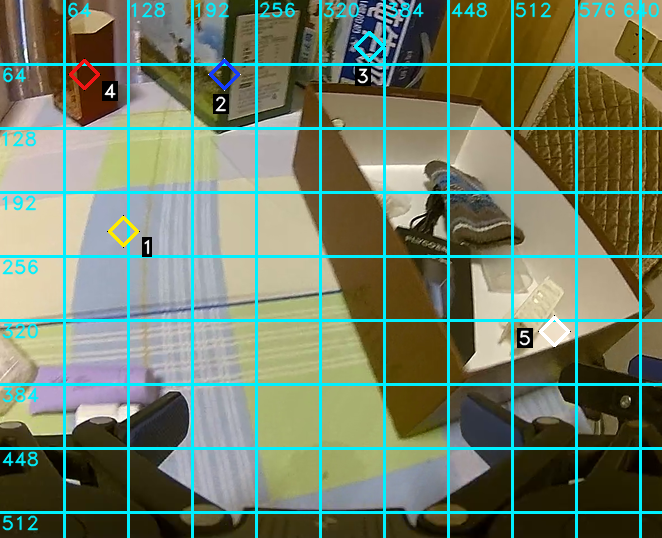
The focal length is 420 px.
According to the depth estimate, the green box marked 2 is 0.455m from the camera.
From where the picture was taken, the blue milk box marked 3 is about 0.522m away.
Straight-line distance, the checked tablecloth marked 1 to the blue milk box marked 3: 0.401m.
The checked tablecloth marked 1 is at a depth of 0.384m.
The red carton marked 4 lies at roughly 0.434m from the camera.
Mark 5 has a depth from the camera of 0.404m.
